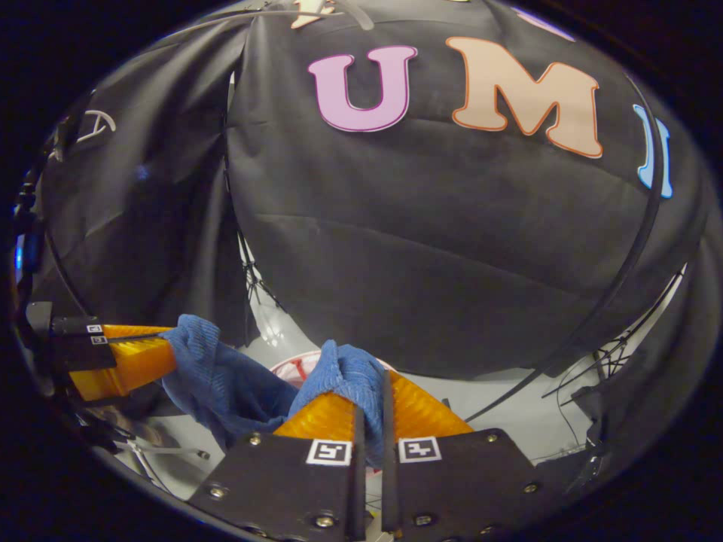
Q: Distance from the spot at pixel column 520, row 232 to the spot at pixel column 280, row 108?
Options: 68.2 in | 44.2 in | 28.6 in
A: 28.6 in
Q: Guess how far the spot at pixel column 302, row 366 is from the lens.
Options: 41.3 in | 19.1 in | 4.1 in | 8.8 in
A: 19.1 in
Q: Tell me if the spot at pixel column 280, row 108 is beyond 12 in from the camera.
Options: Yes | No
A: Yes
